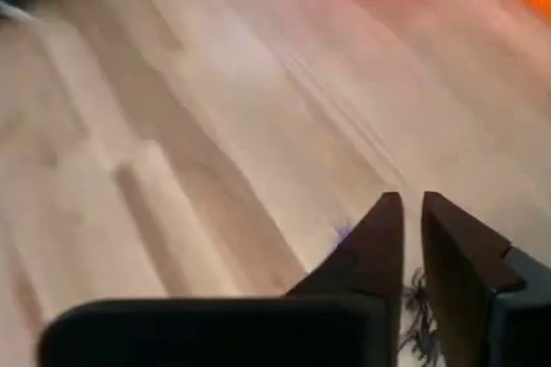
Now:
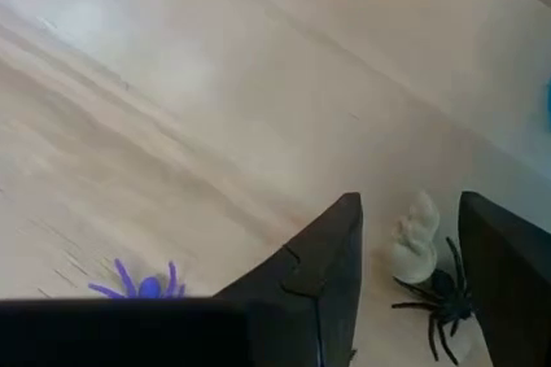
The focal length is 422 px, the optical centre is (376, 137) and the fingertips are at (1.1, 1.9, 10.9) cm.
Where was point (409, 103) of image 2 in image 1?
[517, 193]
